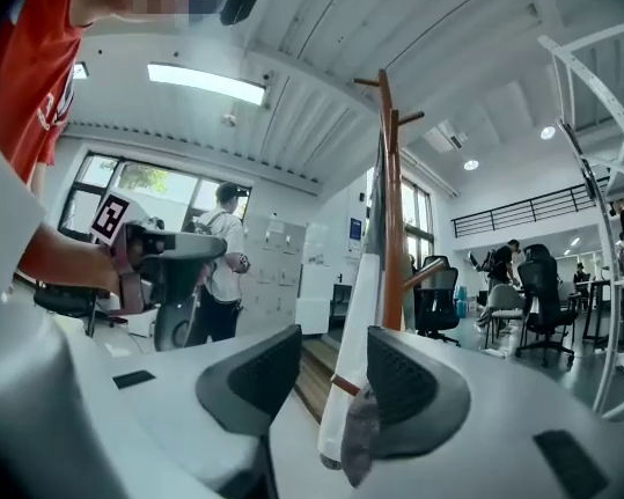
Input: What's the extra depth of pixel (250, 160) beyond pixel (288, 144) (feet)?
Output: Around 1.4 feet.
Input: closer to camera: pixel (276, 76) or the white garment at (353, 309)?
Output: The white garment at (353, 309).
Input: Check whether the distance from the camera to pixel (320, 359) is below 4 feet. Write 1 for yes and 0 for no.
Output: 0
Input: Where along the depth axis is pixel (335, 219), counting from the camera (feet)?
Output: Around 10.5 feet.
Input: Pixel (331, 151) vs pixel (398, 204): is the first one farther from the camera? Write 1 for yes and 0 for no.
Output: 1
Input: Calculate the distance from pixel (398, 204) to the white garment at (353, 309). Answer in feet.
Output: Around 0.7 feet.
